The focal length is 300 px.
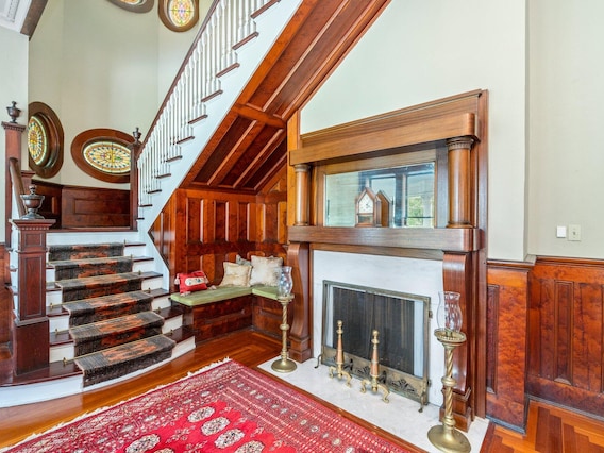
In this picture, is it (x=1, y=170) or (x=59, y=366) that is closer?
(x=59, y=366)

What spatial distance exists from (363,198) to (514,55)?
132cm

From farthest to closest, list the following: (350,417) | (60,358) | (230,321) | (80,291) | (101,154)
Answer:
(101,154) → (230,321) → (80,291) → (60,358) → (350,417)

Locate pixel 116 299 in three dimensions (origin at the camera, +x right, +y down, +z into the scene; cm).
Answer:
(-192, 75, 304)

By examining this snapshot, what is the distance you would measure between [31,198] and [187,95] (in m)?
1.75

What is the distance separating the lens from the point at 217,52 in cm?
283

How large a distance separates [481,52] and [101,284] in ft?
12.6

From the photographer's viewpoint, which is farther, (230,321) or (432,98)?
(230,321)

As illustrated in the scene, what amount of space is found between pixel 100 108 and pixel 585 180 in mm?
6443

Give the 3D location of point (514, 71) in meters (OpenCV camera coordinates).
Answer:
(1.32, -0.97, 1.87)

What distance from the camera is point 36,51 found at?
13.1ft

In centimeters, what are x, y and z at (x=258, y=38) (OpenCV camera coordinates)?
(-35, -152, 239)

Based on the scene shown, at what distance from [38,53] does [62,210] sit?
2216mm

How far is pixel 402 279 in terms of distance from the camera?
2296 mm

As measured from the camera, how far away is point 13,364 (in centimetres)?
229

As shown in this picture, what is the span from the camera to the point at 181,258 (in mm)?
3402

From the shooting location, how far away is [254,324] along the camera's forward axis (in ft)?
12.1

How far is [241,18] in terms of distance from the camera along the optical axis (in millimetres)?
2556

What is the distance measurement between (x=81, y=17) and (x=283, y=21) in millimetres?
4739

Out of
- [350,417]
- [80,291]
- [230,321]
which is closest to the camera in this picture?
[350,417]

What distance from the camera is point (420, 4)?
7.24 feet

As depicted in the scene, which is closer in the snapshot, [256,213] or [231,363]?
[231,363]

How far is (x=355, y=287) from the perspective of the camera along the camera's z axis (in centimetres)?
257
